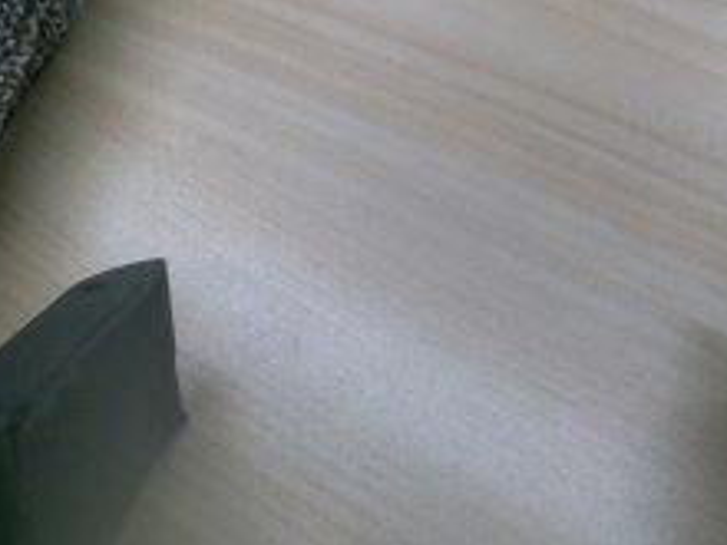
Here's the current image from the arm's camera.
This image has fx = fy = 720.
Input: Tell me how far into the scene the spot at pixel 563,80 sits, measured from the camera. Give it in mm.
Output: 128 mm
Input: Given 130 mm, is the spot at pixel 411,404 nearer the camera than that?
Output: yes
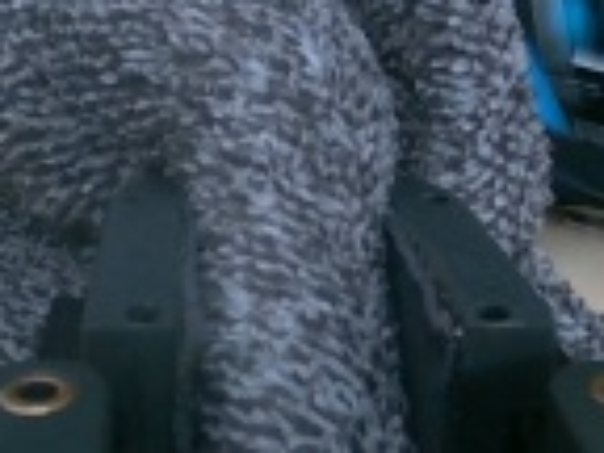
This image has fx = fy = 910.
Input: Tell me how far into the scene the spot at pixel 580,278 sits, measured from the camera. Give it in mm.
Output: 205 mm
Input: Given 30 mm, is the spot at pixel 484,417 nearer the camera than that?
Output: no
